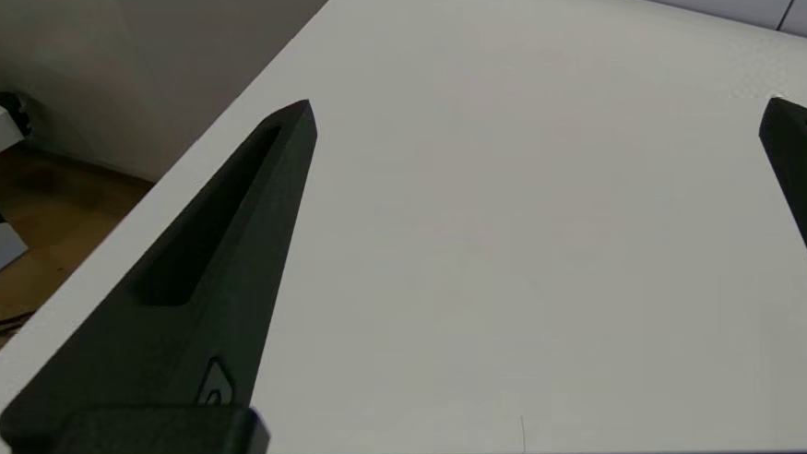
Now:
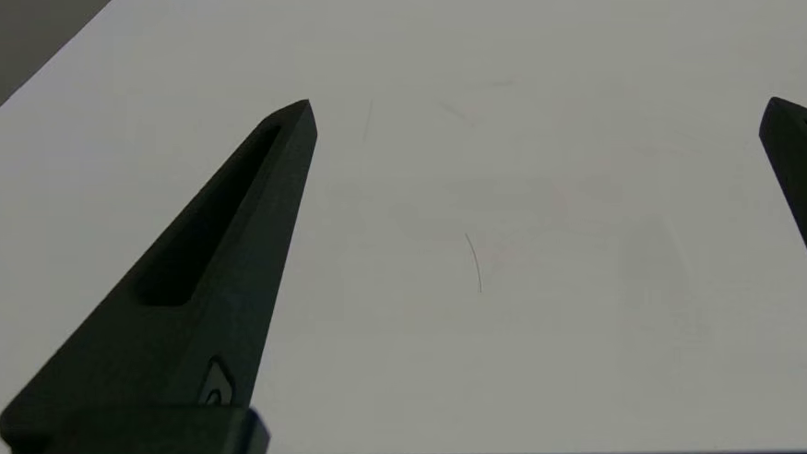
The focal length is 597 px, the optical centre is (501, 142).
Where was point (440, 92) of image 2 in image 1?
[528, 248]
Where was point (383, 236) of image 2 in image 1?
[455, 392]
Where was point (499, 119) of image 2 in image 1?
[572, 294]
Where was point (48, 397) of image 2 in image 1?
on the gripper
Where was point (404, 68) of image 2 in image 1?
[502, 211]
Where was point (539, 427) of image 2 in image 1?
out of view
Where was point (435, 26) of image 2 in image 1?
[537, 168]
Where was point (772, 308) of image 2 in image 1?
out of view
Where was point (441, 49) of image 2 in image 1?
[537, 197]
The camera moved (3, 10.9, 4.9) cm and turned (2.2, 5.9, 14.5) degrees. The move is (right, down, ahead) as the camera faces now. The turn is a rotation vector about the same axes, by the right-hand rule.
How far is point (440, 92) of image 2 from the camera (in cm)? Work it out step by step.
Same point in image 1: (528, 248)
Lens distortion: small
Without the rotation = (528, 248) rotated by (-2.2, -5.9, -14.5) degrees = (496, 269)
Disparity in y = 269 - 92 = 177 px
Pixels from centre = 269 - 142 = 127 px
Depth = (focal length · move down - pixels from centre · move ahead) / disparity = (597 · 10.9 - 127 · 4.9) / 177 = (6507.3 - 622.3) / 177 = 5885 / 177 = 33.2 cm
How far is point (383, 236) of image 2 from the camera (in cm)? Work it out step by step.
Same point in image 1: (455, 392)
Lens distortion: small
Without the rotation = (455, 392) rotated by (-2.2, -5.9, -14.5) degrees = (461, 433)
Disparity in y = 433 - 236 = 197 px
Pixels from centre = 433 - 142 = 291 px
Depth = (focal length · move down - pixels from centre · move ahead) / disparity = (597 · 10.9 - 291 · 4.9) / 197 = (6507.3 - 1425.9) / 197 = 5081.4 / 197 = 25.8 cm
